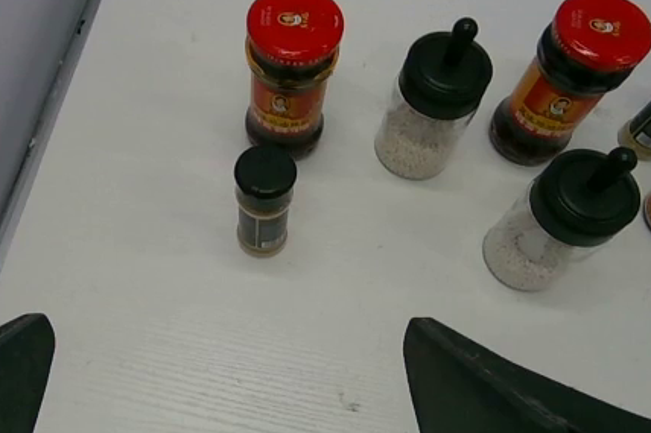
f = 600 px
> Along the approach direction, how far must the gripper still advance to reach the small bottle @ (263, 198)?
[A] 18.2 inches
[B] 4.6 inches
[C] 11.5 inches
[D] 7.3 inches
D
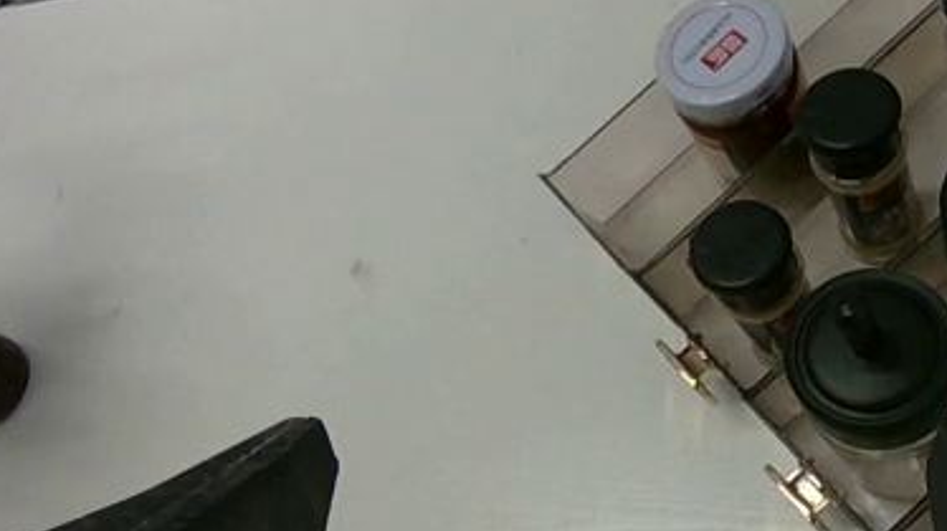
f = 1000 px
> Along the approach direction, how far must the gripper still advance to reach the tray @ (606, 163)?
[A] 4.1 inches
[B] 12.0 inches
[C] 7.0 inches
B
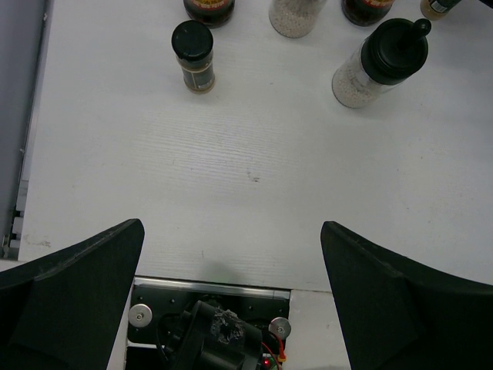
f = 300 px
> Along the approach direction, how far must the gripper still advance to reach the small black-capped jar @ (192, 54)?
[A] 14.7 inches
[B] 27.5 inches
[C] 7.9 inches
C
